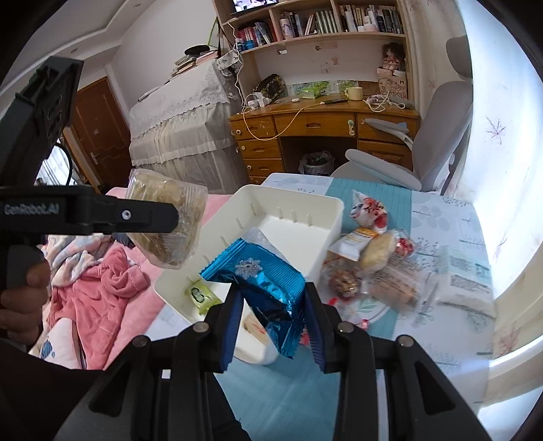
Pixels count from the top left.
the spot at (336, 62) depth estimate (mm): 1073
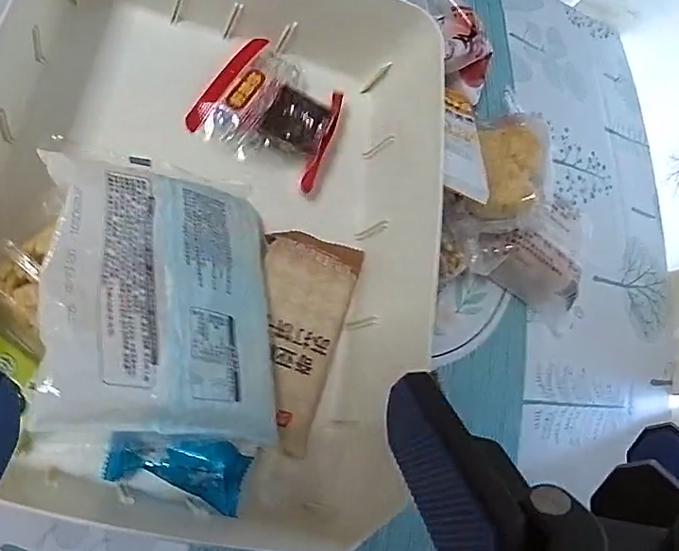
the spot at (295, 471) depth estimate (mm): 334
